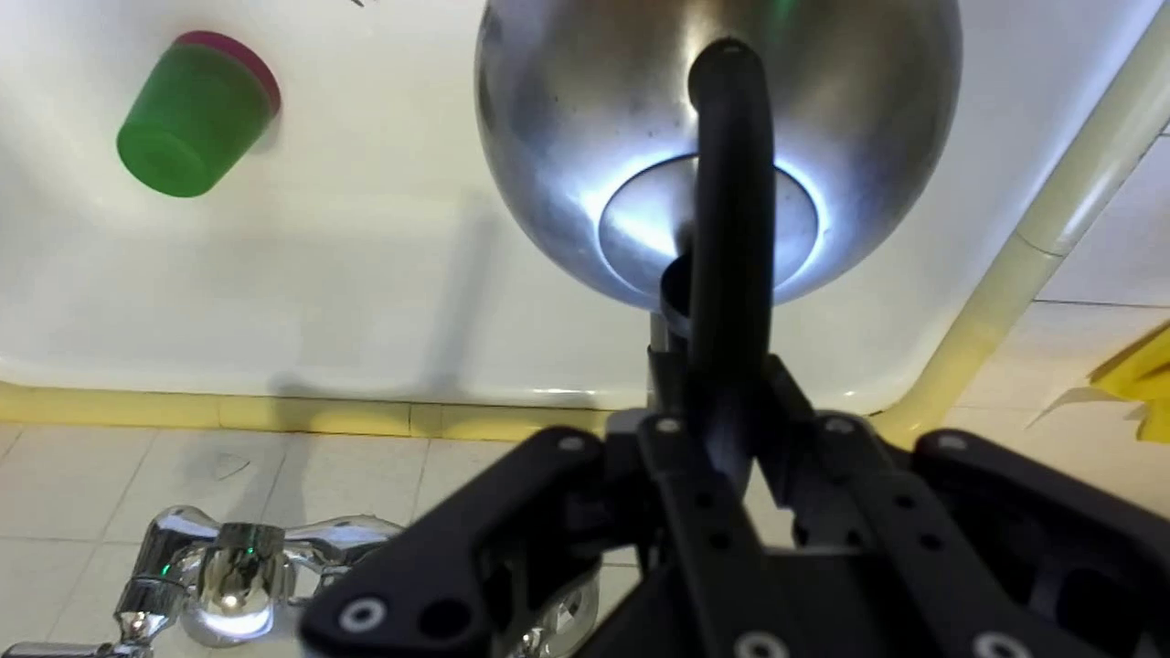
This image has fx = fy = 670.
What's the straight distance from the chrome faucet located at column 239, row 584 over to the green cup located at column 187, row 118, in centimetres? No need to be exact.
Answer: 29 cm
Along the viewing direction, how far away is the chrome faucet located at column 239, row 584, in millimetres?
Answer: 350 mm
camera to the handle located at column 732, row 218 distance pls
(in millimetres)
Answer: 146 mm
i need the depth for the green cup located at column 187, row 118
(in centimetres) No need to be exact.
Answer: 42 cm
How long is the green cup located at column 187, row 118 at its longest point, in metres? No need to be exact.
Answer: 0.12 m
